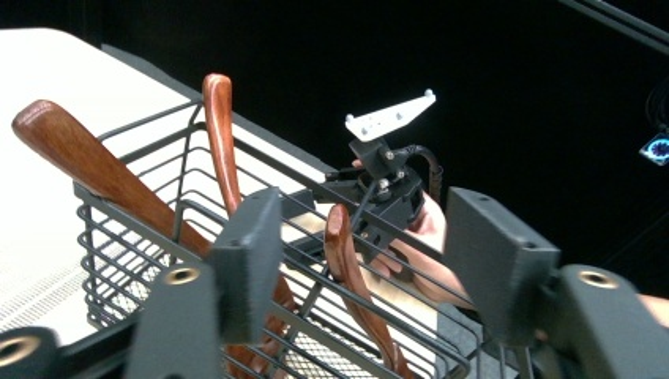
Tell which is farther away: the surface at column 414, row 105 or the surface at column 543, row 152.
surface at column 543, row 152
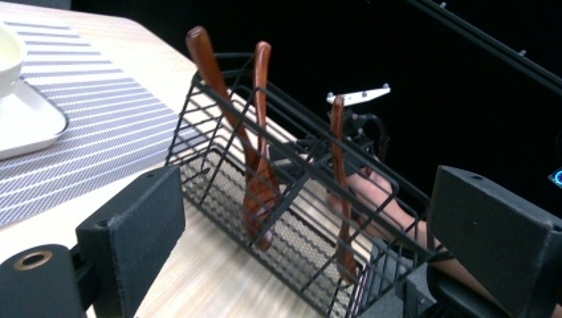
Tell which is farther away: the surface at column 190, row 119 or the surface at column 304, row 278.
surface at column 190, row 119
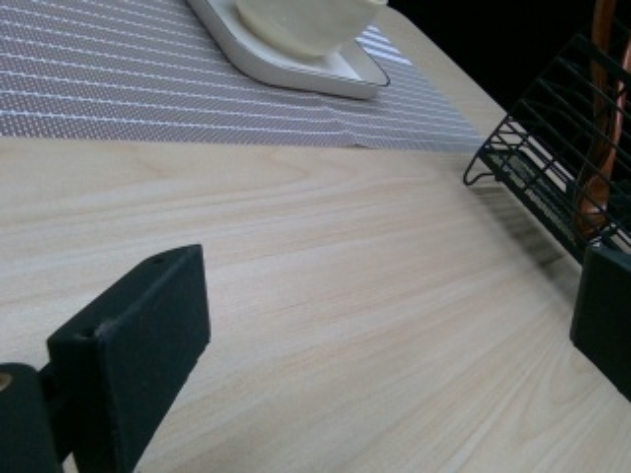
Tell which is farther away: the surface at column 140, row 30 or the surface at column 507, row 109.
surface at column 507, row 109
